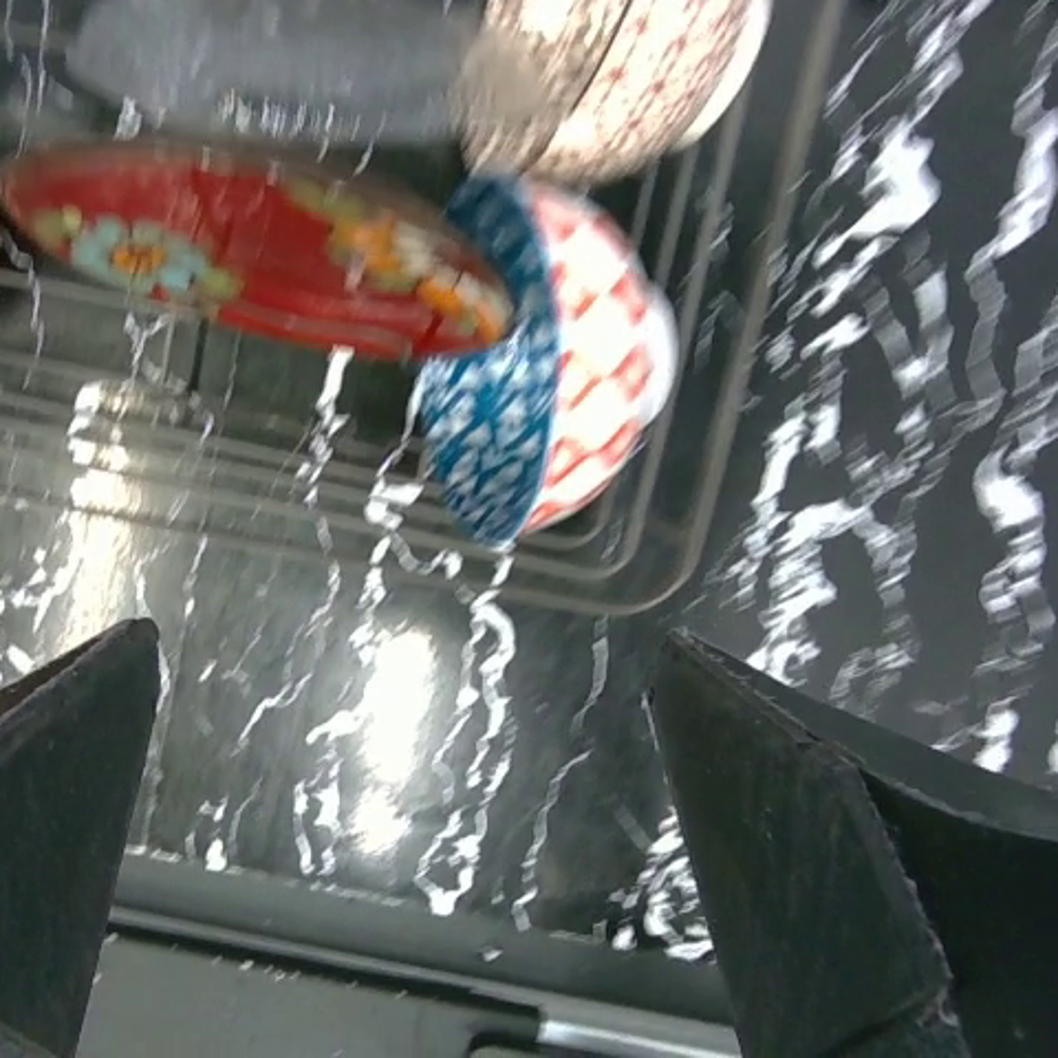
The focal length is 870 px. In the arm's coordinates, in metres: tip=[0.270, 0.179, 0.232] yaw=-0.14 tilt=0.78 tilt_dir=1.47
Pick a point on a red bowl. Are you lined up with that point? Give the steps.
Red bowl: pixel (294, 252)
Going straight down, the gripper lands at: (424, 539)
Error right in the image ≈ -0.039 m
Error up in the image ≈ 0.100 m
Image right, in the arm's axes = (cos(yaw), sin(yaw)) = (cos(-0.14), sin(-0.14)) = (0.990, -0.140)
Image up, in the arm's axes = (-sin(yaw), cos(yaw)) = (0.140, 0.990)
Move = error right · image right + error up · image up = -0.039 · (0.990, -0.140) + 0.100 · (0.140, 0.990) = (-0.025, 0.104) m
Goal = tip + move = (0.270, 0.179) + (-0.025, 0.104) = (0.245, 0.283) m
Length of the move = √((-0.025)² + 0.104²) = 0.107 m
Lined up (within 0.02 m)? 0.107 ≥ 0.02, so no
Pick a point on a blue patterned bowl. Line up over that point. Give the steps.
Blue patterned bowl: pixel (483, 402)
Going straight down, the gripper lands at: (424, 539)
Error right in the image ≈ 0.022 m
Error up in the image ≈ 0.053 m
Image right, in the arm's axes = (cos(yaw), sin(yaw)) = (cos(-0.14), sin(-0.14)) = (0.990, -0.140)
Image up, in the arm's axes = (-sin(yaw), cos(yaw)) = (0.140, 0.990)
Move = error right · image right + error up · image up = 0.022 · (0.990, -0.140) + 0.053 · (0.140, 0.990) = (0.029, 0.049) m
Goal = tip + move = (0.270, 0.179) + (0.029, 0.049) = (0.299, 0.228) m
Length of the move = √(0.029² + 0.049²) = 0.057 m
Lined up before moving (within 0.02 m)? 0.057 ≥ 0.02, so no
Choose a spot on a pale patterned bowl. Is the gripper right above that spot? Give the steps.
Pale patterned bowl: pixel (534, 419)
Going straight down, the gripper lands at: (424, 539)
Error right in the image ≈ 0.034 m
Error up in the image ≈ 0.044 m
Image right, in the arm's axes = (cos(yaw), sin(yaw)) = (cos(-0.14), sin(-0.14)) = (0.990, -0.140)
Image up, in the arm's axes = (-sin(yaw), cos(yaw)) = (0.140, 0.990)
Move = error right · image right + error up · image up = 0.034 · (0.990, -0.140) + 0.044 · (0.140, 0.990) = (0.040, 0.039) m
Goal = tip + move = (0.270, 0.179) + (0.040, 0.039) = (0.310, 0.218) m
Length of the move = √(0.040² + 0.039²) = 0.056 m
Lined up (within 0.02 m)? 0.056 ≥ 0.02, so no
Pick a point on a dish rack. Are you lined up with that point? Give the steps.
Dish rack: pixel (62, 395)
Going straight down, the gripper lands at: (424, 539)
Error right in the image ≈ -0.153 m
Error up in the image ≈ 0.061 m
Image right, in the arm's axes = (cos(yaw), sin(yaw)) = (cos(-0.14), sin(-0.14)) = (0.990, -0.140)
Image up, in the arm's axes = (-sin(yaw), cos(yaw)) = (0.140, 0.990)
Move = error right · image right + error up · image up = -0.153 · (0.990, -0.140) + 0.061 · (0.140, 0.990) = (-0.143, 0.082) m
Goal = tip + move = (0.270, 0.179) + (-0.143, 0.082) = (0.127, 0.261) m
Length of the move = √((-0.143)² + 0.082²) = 0.165 m
Lined up (within 0.02 m)? 0.165 ≥ 0.02, so no
